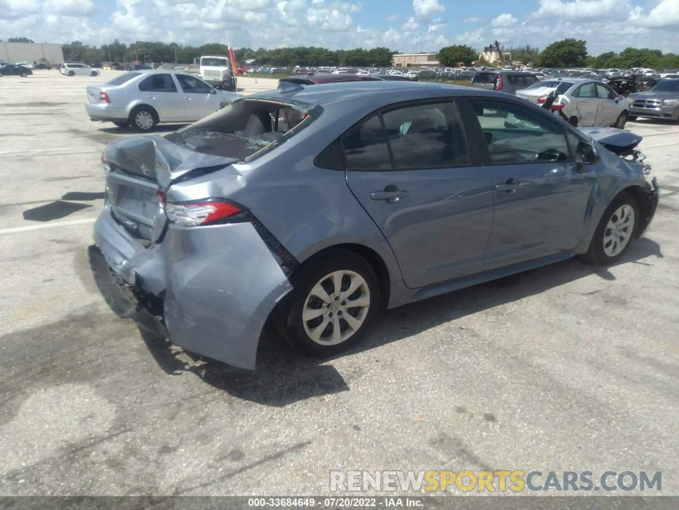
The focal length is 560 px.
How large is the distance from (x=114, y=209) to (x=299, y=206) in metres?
1.57

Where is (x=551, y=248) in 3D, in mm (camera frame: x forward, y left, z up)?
(4699, -1791, 55)

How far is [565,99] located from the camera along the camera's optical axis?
15.5 metres

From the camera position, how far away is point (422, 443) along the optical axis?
289 cm

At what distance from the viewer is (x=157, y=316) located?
3.14 meters

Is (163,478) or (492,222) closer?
(163,478)

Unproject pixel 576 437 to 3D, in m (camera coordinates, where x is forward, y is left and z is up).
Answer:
(2.96, -1.26, -0.97)

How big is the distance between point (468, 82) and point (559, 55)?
4390 centimetres

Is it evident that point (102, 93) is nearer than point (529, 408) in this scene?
No

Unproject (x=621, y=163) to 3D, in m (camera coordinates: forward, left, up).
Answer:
(5.14, -2.61, 0.85)

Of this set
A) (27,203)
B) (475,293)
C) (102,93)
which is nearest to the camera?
(475,293)

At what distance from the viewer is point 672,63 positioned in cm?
6888

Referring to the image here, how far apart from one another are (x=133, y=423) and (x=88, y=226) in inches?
153

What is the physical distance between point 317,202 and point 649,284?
3484 millimetres

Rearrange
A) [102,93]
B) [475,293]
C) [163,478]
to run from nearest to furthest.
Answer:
[163,478]
[475,293]
[102,93]

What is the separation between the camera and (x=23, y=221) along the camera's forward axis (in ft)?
21.3

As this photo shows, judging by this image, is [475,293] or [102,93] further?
[102,93]

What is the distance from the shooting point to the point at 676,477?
2.71 meters

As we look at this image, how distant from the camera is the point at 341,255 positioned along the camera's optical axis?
11.3 ft

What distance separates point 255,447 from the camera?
285 cm

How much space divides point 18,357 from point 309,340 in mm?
1910

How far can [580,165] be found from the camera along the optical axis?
4688 millimetres

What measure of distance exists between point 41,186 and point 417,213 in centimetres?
673
